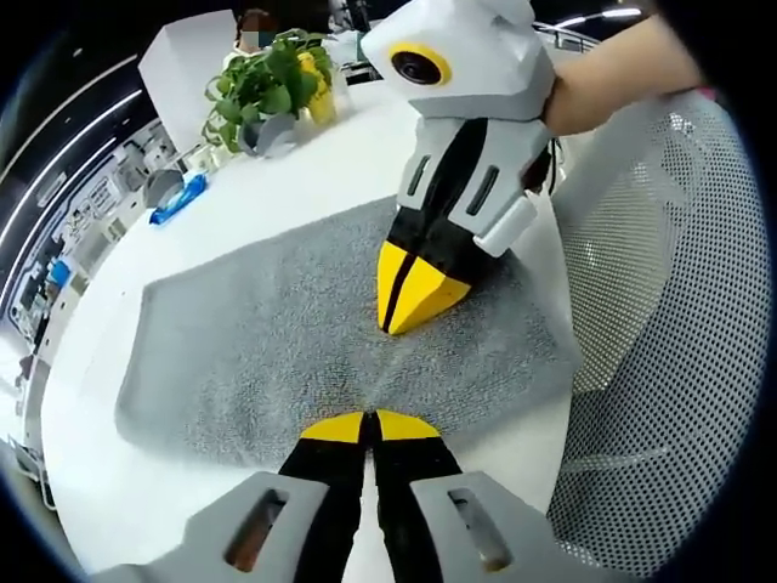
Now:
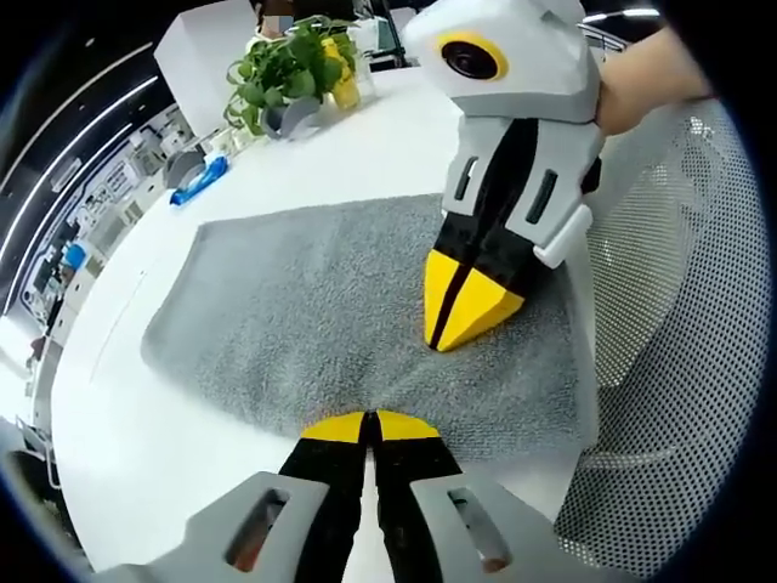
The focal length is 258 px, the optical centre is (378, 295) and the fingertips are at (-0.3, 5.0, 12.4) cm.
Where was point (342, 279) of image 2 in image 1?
[298, 301]
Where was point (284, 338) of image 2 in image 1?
[258, 370]
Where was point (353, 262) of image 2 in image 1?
[304, 284]
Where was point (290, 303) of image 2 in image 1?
[254, 336]
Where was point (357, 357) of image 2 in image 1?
[335, 365]
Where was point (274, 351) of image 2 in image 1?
[252, 386]
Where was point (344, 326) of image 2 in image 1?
[312, 342]
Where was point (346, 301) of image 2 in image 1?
[307, 320]
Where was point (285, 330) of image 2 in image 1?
[257, 363]
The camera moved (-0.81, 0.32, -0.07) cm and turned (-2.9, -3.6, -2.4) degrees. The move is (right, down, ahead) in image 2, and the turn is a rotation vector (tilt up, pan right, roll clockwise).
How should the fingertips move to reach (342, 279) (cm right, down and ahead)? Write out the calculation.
Same point in image 1: (298, 301)
Lens distortion: too large to triangulate
Depth: about 16.9 cm
Right of the camera = (x - centre x) * depth / focal length = (342 - 378) * 16.9 / 258 = -2.4 cm
Down from the camera = (y - centre y) * depth / focal length = (279 - 295) * 16.9 / 258 = -1.0 cm
From the fingertips = (right, down, depth) - fingertips = (-2.4, -1.0, 16.9) - (-0.3, 5.0, 12.4) = (-2.1, -6.0, 4.5) cm
Between the fingers? no
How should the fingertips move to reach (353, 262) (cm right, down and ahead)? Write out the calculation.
Same point in image 1: (304, 284)
Lens distortion: too large to triangulate
Depth: about 17.6 cm
Right of the camera = (x - centre x) * depth / focal length = (353 - 378) * 17.6 / 258 = -1.7 cm
Down from the camera = (y - centre y) * depth / focal length = (262 - 295) * 17.6 / 258 = -2.3 cm
From the fingertips = (right, down, depth) - fingertips = (-1.7, -2.3, 17.6) - (-0.3, 5.0, 12.4) = (-1.4, -7.3, 5.2) cm
Between the fingers? no
